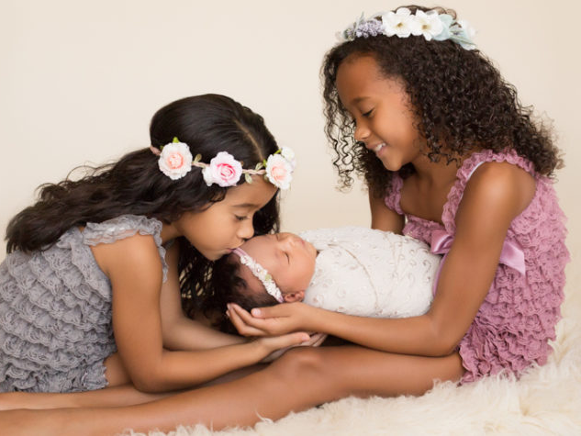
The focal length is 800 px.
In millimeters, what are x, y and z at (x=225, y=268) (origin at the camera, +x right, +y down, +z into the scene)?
(-179, 138, 2198)

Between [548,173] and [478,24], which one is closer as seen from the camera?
[548,173]

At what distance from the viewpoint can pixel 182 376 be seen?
2.07 meters

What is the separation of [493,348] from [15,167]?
235 cm

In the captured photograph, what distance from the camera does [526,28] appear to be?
416 cm

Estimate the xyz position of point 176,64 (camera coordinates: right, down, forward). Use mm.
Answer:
(-536, -722, 3777)

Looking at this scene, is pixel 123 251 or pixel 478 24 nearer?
pixel 123 251

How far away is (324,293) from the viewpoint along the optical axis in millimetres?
2188

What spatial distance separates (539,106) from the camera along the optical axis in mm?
4208

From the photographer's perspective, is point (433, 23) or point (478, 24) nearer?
point (433, 23)

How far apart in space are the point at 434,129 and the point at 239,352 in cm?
79

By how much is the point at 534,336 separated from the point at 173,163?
42.7 inches

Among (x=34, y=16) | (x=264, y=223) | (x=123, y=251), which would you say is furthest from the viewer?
(x=34, y=16)

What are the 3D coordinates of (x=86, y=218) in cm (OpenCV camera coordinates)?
(-51, 0, 198)

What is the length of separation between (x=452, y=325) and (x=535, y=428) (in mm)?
328

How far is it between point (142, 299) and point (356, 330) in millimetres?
560

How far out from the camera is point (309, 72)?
3.94 m

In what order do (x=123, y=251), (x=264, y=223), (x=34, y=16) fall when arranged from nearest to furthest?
(x=123, y=251) → (x=264, y=223) → (x=34, y=16)

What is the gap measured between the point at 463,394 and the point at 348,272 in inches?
17.2

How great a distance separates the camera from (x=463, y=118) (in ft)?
7.11

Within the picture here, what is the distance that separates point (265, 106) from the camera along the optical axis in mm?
3856

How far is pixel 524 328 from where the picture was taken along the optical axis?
2182mm

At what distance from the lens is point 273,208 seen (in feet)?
7.79
